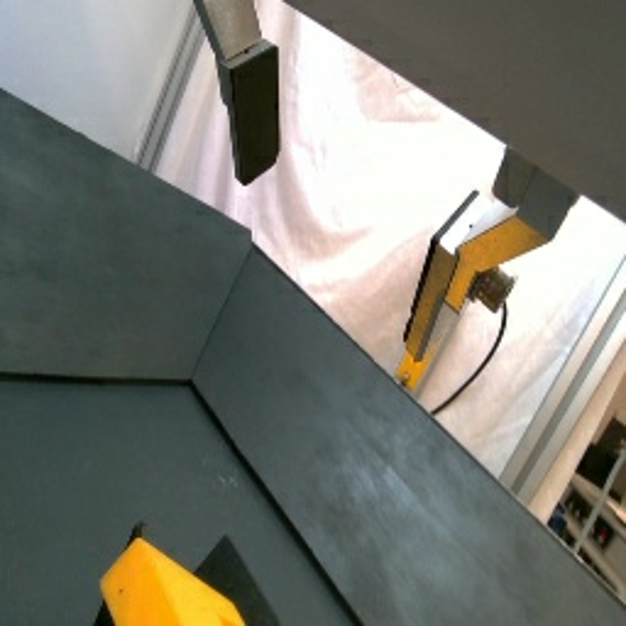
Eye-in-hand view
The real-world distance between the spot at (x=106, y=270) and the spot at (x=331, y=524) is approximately 33.1 cm.
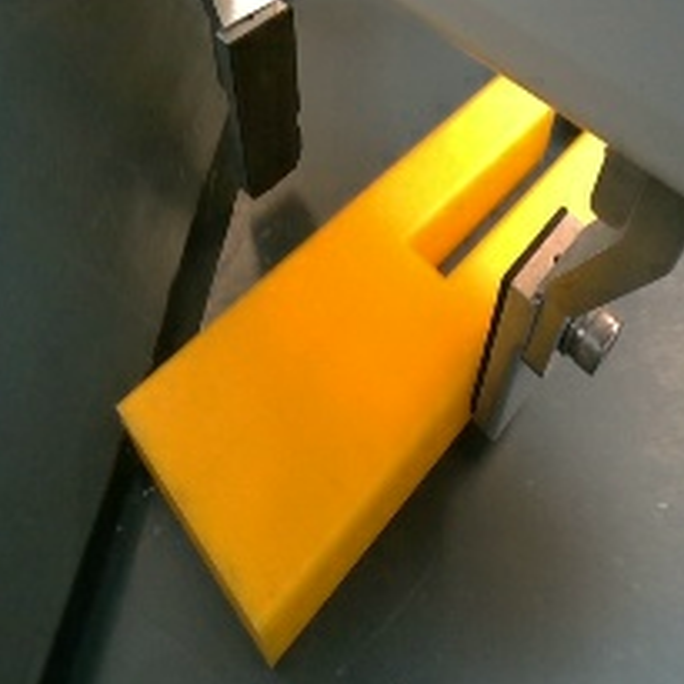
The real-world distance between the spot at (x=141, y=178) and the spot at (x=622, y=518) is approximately 14.3 cm.
